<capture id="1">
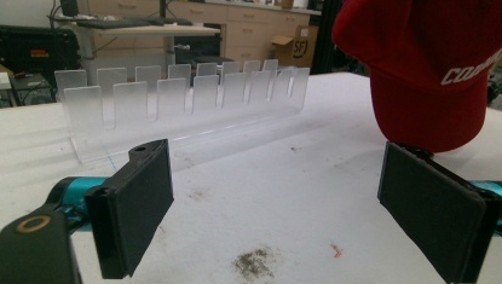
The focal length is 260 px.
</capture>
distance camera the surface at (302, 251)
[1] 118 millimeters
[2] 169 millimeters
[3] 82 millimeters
[2]
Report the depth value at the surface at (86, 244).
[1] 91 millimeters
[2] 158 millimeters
[2]
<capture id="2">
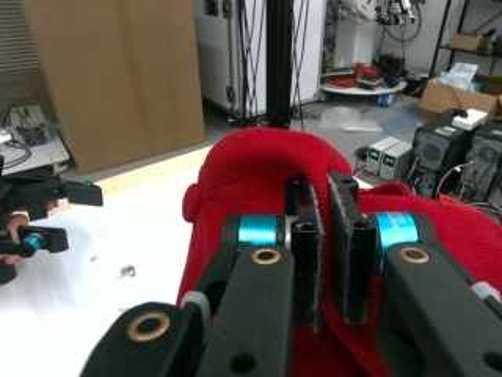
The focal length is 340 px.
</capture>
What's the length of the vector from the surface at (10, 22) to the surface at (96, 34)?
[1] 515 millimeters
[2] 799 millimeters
[2]
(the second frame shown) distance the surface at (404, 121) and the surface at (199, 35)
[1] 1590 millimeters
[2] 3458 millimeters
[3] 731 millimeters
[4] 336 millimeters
[1]
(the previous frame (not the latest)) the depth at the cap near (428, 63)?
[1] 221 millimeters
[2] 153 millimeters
[1]
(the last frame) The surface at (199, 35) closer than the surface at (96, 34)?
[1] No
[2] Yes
[1]
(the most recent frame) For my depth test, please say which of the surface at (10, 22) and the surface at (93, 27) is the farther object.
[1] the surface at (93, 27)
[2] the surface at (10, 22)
[2]
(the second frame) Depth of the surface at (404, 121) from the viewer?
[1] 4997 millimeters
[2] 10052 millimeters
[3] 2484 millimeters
[3]
